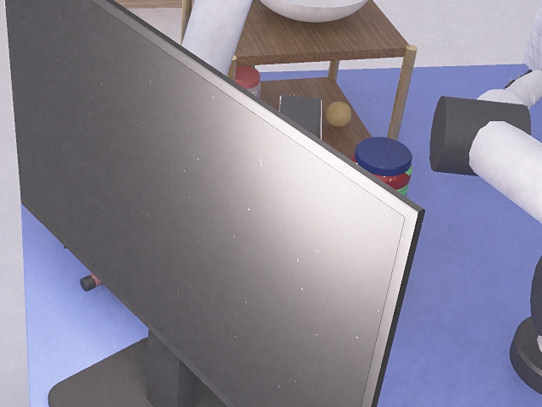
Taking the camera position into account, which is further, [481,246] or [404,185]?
[481,246]

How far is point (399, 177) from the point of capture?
4.113 feet

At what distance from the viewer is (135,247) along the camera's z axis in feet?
3.070

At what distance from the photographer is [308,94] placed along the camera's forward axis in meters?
1.644

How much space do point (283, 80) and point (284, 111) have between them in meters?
0.118

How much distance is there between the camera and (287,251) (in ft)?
2.423

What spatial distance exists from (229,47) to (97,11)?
14.57 inches

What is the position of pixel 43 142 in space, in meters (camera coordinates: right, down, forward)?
(-0.247, -0.067, 1.013)

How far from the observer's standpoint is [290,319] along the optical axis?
76.9 cm

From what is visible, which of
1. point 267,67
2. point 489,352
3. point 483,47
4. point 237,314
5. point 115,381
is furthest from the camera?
point 483,47

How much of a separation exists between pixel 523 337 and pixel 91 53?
652mm

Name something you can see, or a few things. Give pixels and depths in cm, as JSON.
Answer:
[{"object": "ball", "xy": [338, 114], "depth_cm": 153.7}]

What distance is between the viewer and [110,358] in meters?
1.114

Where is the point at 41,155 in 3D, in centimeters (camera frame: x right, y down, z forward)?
(-25.4, -5.3, 103.1)

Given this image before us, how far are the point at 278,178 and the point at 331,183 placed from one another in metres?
0.060

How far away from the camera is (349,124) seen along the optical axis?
1578 mm

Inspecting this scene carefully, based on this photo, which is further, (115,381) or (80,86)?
(115,381)

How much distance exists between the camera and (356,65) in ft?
11.427
